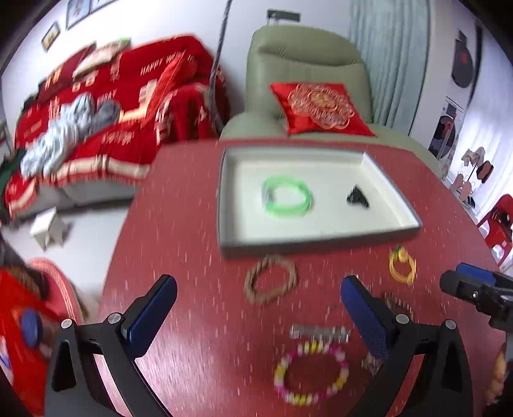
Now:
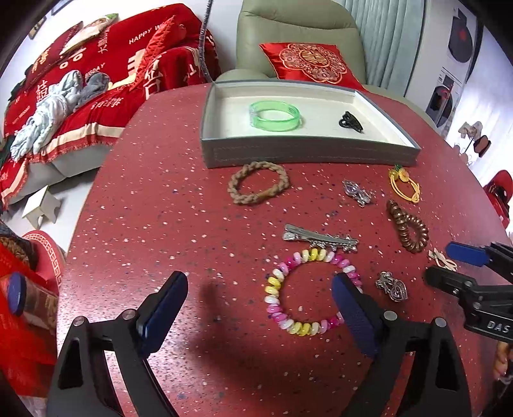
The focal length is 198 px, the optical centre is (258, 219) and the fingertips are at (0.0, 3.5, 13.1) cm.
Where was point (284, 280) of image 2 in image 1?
[288, 368]
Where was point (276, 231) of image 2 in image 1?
[284, 327]
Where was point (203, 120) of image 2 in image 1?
[218, 206]
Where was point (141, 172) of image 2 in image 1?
[160, 255]
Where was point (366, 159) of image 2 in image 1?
[368, 245]
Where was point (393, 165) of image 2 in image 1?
[395, 242]
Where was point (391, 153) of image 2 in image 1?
[394, 235]
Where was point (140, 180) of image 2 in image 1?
[160, 263]
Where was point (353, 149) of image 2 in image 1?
[357, 239]
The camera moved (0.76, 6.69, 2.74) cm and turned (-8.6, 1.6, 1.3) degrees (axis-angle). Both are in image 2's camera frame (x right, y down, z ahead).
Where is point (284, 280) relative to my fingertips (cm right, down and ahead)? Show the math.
Same point in image 1: (288, 368)
Lens distortion: too large to triangulate
Depth ≈ 13.2 cm
Right of the camera = (x − centre x) × depth ÷ focal length = (284 − 258) × 13.2 ÷ 198 = 1.7 cm
Down from the camera = (y − centre y) × depth ÷ focal length = (280 − 219) × 13.2 ÷ 198 = 4.1 cm
From the fingertips = (right, down, depth) − fingertips = (1.7, 4.1, 13.2) − (0.0, 3.5, 13.1) = (1.7, 0.6, 0.1) cm
Is that point where the fingertips would close? yes
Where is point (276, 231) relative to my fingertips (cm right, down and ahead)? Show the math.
Same point in image 1: (284, 327)
Lens distortion: too large to triangulate
Depth ≈ 15.4 cm
Right of the camera = (x − centre x) × depth ÷ focal length = (276 − 258) × 15.4 ÷ 198 = 1.4 cm
Down from the camera = (y − centre y) × depth ÷ focal length = (231 − 219) × 15.4 ÷ 198 = 0.9 cm
From the fingertips = (right, down, depth) − fingertips = (1.4, 0.9, 15.4) − (0.0, 3.5, 13.1) = (1.4, -2.6, 2.3) cm
Is that point where the fingertips would close? no
